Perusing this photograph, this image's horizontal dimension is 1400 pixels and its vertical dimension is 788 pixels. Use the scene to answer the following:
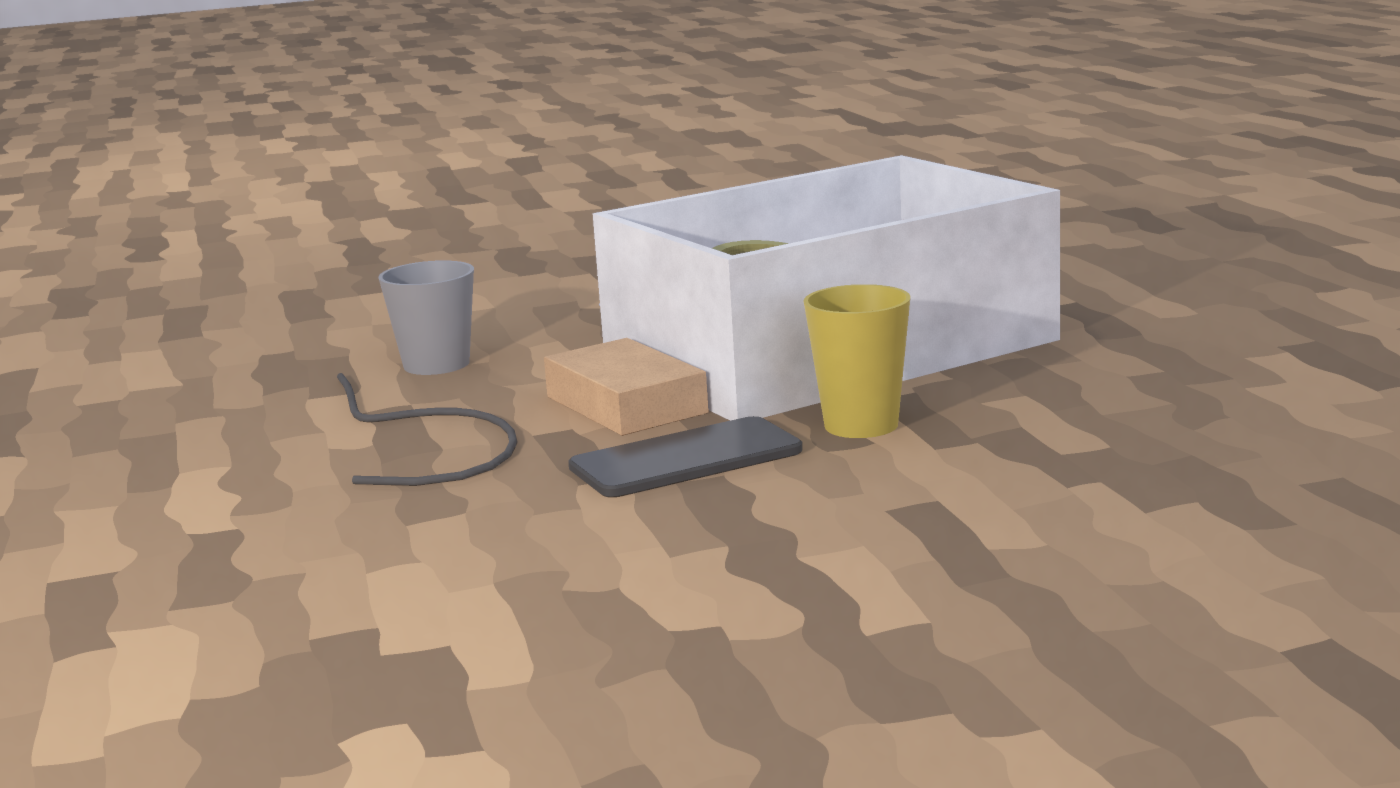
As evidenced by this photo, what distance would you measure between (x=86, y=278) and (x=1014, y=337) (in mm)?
959

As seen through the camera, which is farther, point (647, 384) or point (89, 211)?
point (89, 211)

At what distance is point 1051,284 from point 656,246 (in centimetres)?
31.5

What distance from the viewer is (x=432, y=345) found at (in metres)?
1.423

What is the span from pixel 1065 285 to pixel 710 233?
0.331m

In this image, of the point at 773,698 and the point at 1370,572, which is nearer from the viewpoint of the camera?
the point at 773,698

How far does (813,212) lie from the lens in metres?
1.503

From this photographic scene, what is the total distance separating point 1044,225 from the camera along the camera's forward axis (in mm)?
1383

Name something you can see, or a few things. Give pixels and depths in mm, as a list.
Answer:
- cup (430, 314): 1411 mm

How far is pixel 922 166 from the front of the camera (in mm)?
1511

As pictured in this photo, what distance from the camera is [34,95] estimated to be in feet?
10.193

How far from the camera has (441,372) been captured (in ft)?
4.706

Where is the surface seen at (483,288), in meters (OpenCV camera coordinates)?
(-0.202, -0.098, 1.680)

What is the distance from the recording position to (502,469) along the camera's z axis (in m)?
1.220

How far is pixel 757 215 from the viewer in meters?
1.475

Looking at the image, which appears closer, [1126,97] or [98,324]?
[98,324]

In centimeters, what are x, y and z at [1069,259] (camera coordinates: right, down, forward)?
(33.8, -12.3, 165.0)

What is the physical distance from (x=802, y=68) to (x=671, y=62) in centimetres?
26.3
